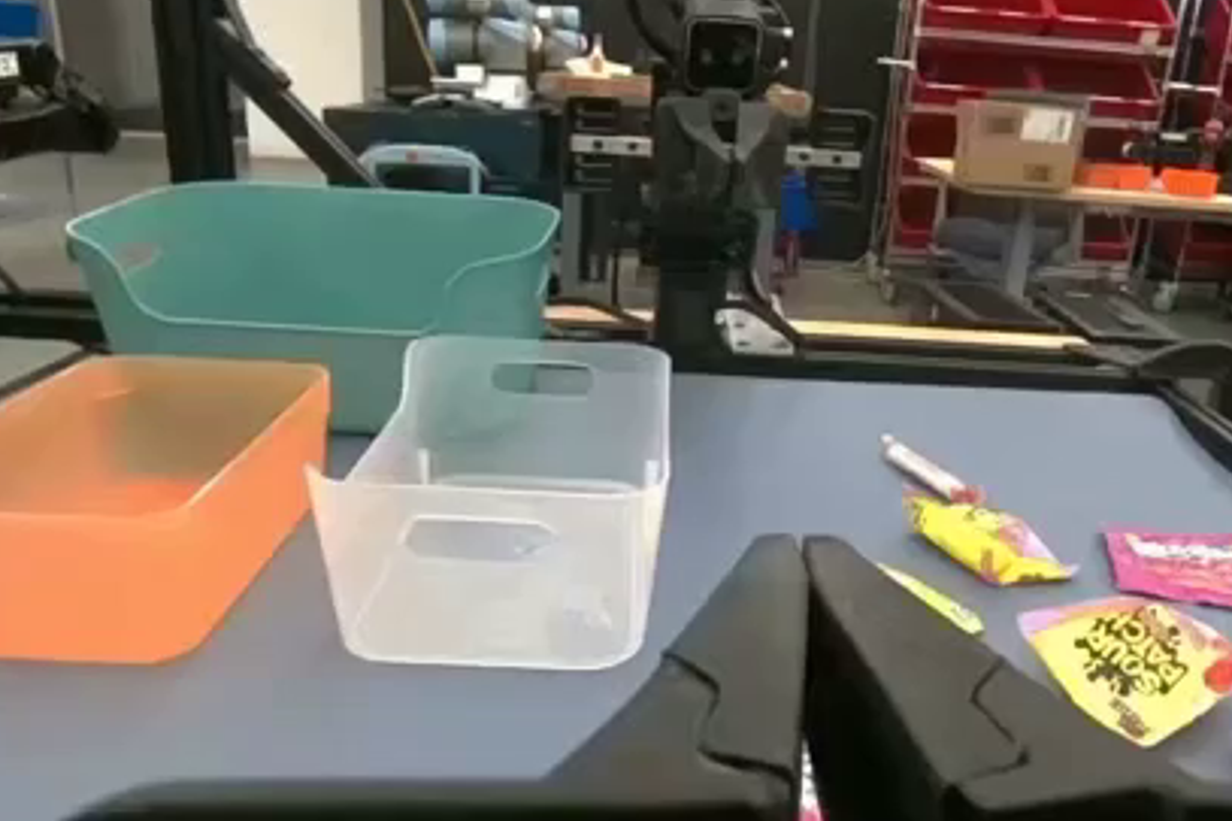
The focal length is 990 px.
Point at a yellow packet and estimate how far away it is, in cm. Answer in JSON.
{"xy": [973, 531], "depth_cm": 48.9}
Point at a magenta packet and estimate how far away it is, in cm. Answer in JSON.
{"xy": [1209, 568], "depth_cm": 50.2}
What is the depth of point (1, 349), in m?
0.737
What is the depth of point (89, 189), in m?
4.162
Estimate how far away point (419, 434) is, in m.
0.522
